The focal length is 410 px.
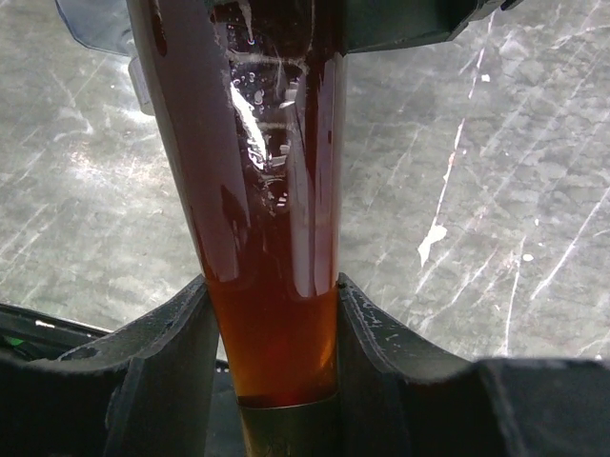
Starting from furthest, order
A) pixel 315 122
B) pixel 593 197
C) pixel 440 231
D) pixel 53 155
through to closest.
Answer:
1. pixel 593 197
2. pixel 440 231
3. pixel 53 155
4. pixel 315 122

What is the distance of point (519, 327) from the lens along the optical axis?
31.9 cm

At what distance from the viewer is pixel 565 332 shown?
0.328 metres

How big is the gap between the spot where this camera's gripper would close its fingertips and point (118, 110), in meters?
0.183

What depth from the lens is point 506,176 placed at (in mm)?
319

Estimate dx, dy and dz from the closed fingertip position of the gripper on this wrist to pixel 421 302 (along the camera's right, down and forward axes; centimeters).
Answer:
(9.5, 3.6, 15.3)

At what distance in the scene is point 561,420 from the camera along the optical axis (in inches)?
1.22

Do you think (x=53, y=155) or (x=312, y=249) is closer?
(x=312, y=249)

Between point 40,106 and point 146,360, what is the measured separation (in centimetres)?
24.8

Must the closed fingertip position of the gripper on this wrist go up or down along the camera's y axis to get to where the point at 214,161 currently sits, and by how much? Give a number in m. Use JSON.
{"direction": "up", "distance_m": 0.035}

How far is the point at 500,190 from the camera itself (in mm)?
318

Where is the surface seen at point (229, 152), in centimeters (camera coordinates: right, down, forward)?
(-1.9, -1.9, 10.3)

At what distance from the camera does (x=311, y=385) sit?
12.0cm

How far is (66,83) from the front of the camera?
25.5 centimetres

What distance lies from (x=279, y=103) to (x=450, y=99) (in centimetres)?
24.9

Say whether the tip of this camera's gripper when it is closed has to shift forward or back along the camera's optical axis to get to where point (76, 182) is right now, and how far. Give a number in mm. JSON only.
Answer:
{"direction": "forward", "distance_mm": 106}

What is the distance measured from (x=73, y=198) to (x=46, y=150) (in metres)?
0.034

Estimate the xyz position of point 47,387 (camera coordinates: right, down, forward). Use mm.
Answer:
(-28, 17, 43)

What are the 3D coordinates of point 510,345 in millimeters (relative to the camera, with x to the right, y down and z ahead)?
(158, 90, 317)

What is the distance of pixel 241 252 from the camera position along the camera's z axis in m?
0.108

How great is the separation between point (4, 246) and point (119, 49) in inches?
5.71

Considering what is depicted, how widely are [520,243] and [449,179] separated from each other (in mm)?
78

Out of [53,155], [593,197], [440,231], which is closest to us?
[53,155]

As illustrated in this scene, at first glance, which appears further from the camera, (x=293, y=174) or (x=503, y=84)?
(x=503, y=84)

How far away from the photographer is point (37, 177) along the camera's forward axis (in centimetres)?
25.1

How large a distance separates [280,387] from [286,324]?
2.0 centimetres

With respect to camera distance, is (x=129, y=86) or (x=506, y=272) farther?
(x=506, y=272)
